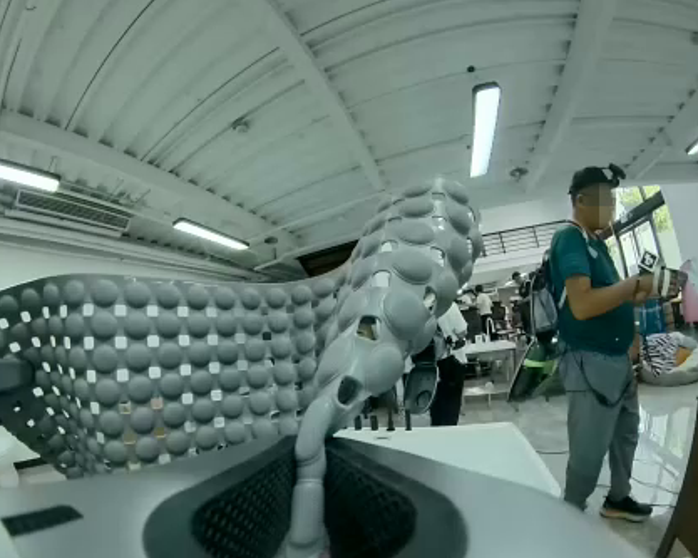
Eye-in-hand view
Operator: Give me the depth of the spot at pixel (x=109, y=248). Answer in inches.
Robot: Roughly 82.5 inches.
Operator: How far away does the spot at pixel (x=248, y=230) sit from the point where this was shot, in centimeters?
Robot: Looks like 339.1 centimeters.
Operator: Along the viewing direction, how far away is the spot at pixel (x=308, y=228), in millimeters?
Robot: I'd say 3910 millimeters.
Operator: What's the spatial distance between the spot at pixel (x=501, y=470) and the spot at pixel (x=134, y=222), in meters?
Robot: Roughly 3.973 meters.
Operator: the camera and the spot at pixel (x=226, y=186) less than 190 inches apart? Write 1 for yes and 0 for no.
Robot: 1
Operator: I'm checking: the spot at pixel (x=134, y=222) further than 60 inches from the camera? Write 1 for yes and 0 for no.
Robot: 1
